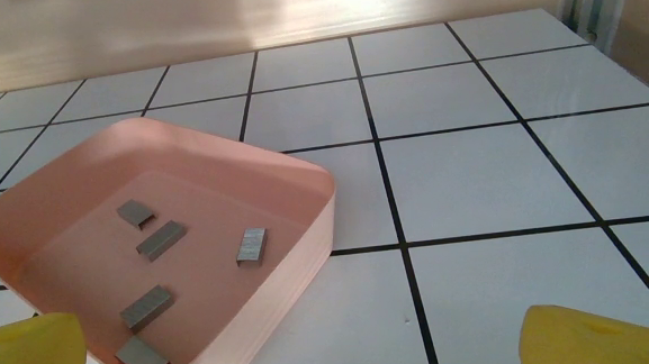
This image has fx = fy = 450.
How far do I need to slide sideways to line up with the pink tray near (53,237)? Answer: Should be 15 cm to the left.
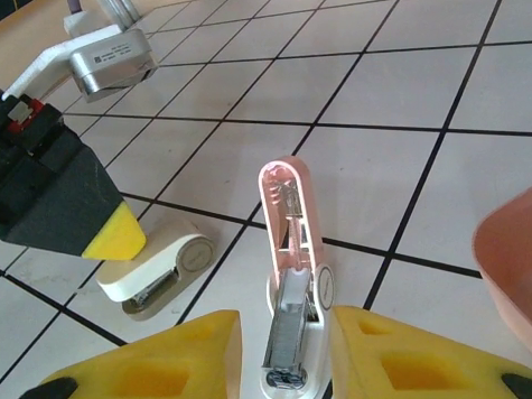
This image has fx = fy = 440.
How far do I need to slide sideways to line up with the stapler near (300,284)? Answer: Should be 1 cm to the right.
